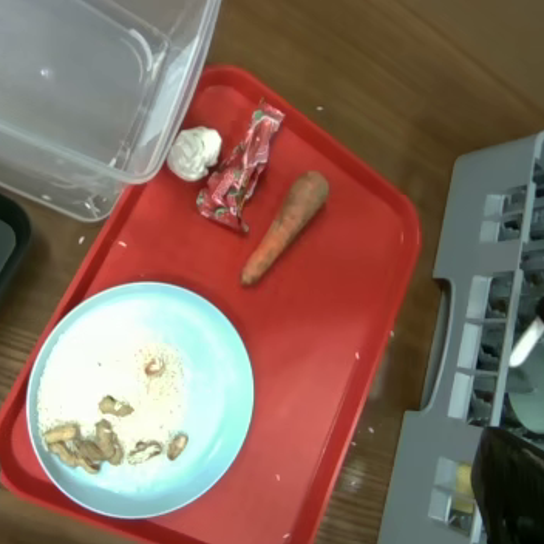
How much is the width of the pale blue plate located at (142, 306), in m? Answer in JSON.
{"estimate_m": 0.183}
